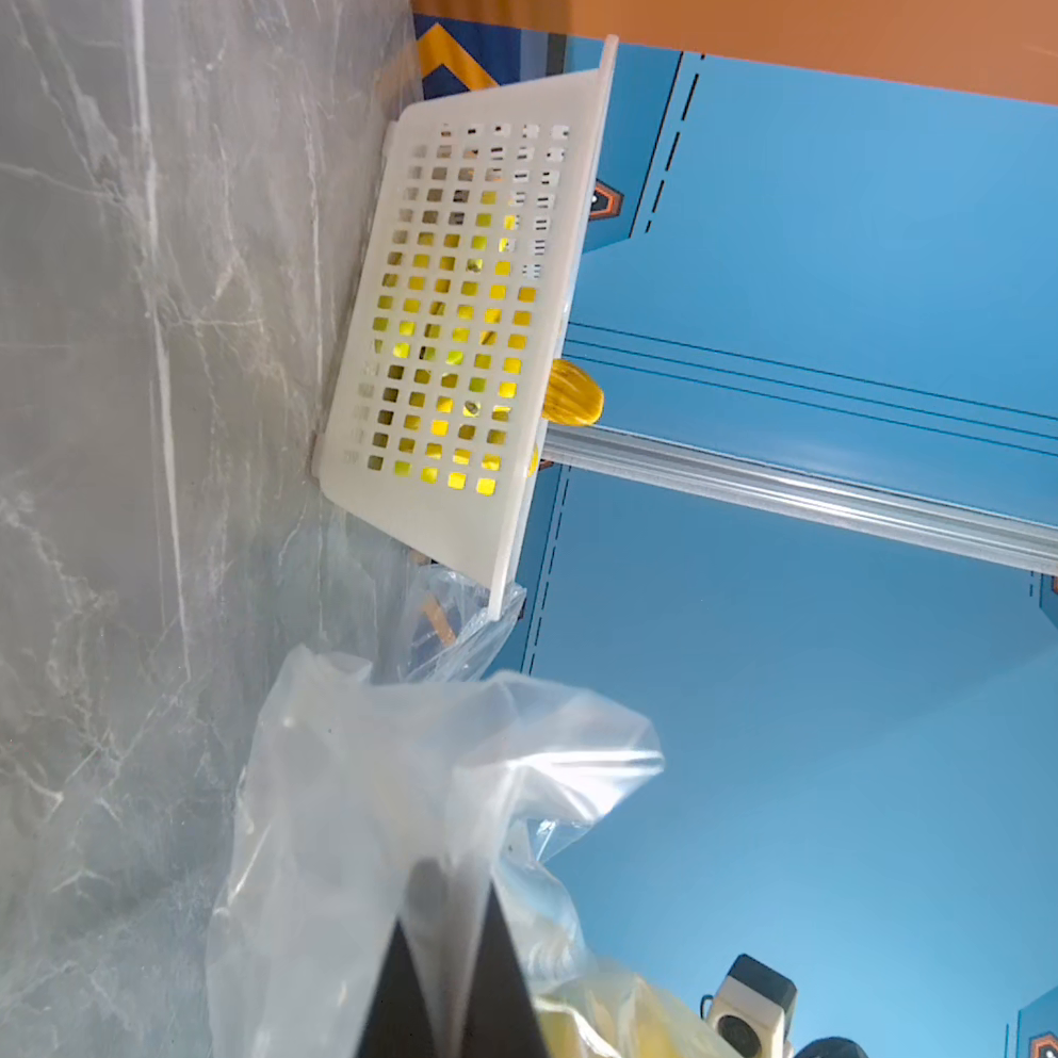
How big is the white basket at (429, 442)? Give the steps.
True span ≈ 21.2 cm
Edge pixels: (410, 545), (506, 85)
Span in the image = √((506 - 410)² + (545 - 85)²) = 470 px
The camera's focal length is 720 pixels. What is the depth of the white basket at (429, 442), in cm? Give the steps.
Depth = focal length · true span / span in the image = 720 · 21.2 / 470 = 32.5 cm
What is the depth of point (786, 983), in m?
0.374
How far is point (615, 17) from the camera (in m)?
0.384
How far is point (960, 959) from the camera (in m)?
0.808
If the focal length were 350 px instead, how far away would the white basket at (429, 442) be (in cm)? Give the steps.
Depth = focal length · true span / span in the image = 350 · 21.2 / 470 = 15.8 cm
